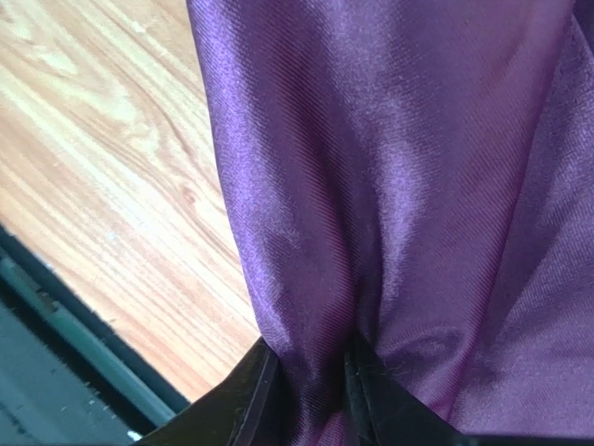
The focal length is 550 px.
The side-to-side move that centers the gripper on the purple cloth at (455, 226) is 0.032 m to the right.
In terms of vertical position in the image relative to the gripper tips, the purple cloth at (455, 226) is further up.
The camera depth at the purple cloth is 0.117 m.
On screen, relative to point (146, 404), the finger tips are higher.
